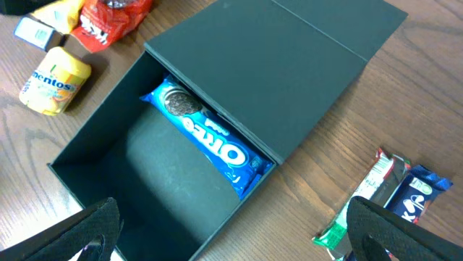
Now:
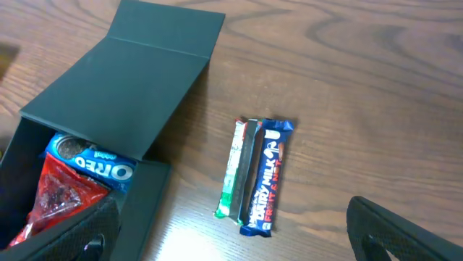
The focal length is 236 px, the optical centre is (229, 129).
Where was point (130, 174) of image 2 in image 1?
[242, 160]
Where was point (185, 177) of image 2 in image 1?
[290, 183]
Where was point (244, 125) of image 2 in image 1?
[391, 162]
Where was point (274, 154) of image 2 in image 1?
[416, 209]
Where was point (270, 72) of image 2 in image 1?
[438, 109]
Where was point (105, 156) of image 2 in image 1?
[217, 128]
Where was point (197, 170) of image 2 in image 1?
[306, 182]
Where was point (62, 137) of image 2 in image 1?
[173, 87]
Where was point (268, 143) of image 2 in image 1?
[413, 195]
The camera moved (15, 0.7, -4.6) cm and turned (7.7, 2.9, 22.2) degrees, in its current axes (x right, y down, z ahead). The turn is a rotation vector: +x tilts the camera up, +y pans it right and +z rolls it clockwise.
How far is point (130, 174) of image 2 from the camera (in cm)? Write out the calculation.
Match in image 1: (242, 160)
Lens distortion: small
With the camera's turn undone = (242, 160) rotated by (-7.7, -2.9, -22.2) degrees = (248, 187)
Parallax in x = 248 − 130 = 118 px
Pixels from centre = 248 − 229 = 19 px
Depth = (focal length × move right − pixels from centre × move ahead) ÷ parallax = (236 × 15 − 19 × (-4.6)) ÷ 118 = (3540 − (-87.4)) ÷ 118 = 3627.4 ÷ 118 = 30.7 cm
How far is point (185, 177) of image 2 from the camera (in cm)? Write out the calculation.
Match in image 1: (290, 183)
Lens distortion: small
With the camera's turn undone = (290, 183) rotated by (-7.7, -2.9, -22.2) degrees = (302, 190)
Parallax in x = 302 − 185 = 117 px
Pixels from centre = 302 − 229 = 73 px
Depth = (focal length × move right − pixels from centre × move ahead) ÷ parallax = (236 × 15 − 73 × (-4.6)) ÷ 117 = (3540 − (-335.8)) ÷ 117 = 3875.8 ÷ 117 = 33.1 cm
